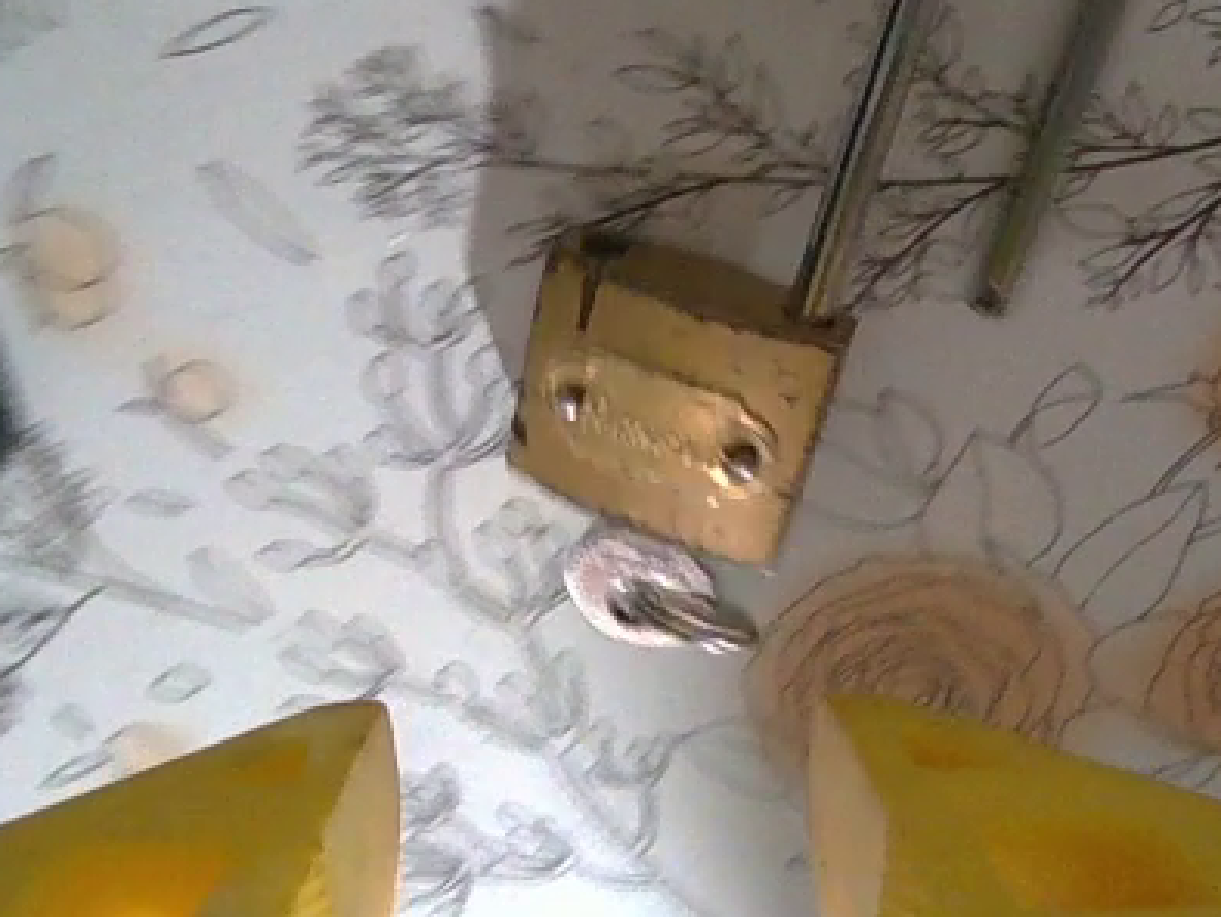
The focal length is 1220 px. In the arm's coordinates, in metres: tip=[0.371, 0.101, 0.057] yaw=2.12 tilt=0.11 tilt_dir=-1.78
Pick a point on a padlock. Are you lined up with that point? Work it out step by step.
Padlock: pixel (680, 438)
Where the gripper would land: (622, 545)
Gap right in the picture ≈ 0.005 m
Gap up in the picture ≈ 0.012 m
Picture right, in the arm's axes = (cos(yaw), sin(yaw)) = (cos(2.12), sin(2.12)) = (-0.522, 0.853)
Picture up, in the arm's axes = (-sin(yaw), cos(yaw)) = (-0.853, -0.522)
Move = gap right × picture right + gap up × picture up = 0.005 × (-0.522, 0.853) + 0.012 × (-0.853, -0.522) = (-0.013, -0.002) m
New position = tip + move = (0.371, 0.101) + (-0.013, -0.002) = (0.358, 0.099) m
Length of the move = √((-0.013)² + (-0.002)²) = 0.013 m
Lined up (within 0.02 m)? 0.013 < 0.02, so yes
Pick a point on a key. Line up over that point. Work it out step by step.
Key: pixel (658, 602)
Where the gripper would land: (622, 545)
Gap right in the picture ≈ 0.004 m
Gap up in the picture ≈ -0.016 m
Picture right, in the arm's axes = (cos(yaw), sin(yaw)) = (cos(2.12), sin(2.12)) = (-0.522, 0.853)
Picture up, in the arm's axes = (-sin(yaw), cos(yaw)) = (-0.853, -0.522)
Move = gap right × picture right + gap up × picture up = 0.004 × (-0.522, 0.853) + (-0.016) × (-0.853, -0.522) = (0.012, 0.012) m
New position = tip + move = (0.371, 0.101) + (0.012, 0.012) = (0.383, 0.113) m
Length of the move = √(0.012² + 0.012²) = 0.017 m
Already lined up (within 0.02 m)? 0.017 < 0.02, so yes
